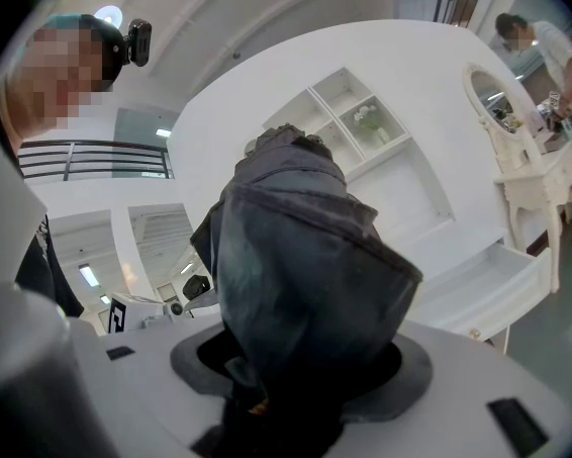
**Question:** How much distance separates the camera from the folded black umbrella near 305,274 (inches)? Return JSON.
**Answer:** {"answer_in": 2.2}

**Question:** which one closer to camera, the point at 415,243 or the point at 429,219? Return JSON.
**Answer:** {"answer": "point at 415,243"}

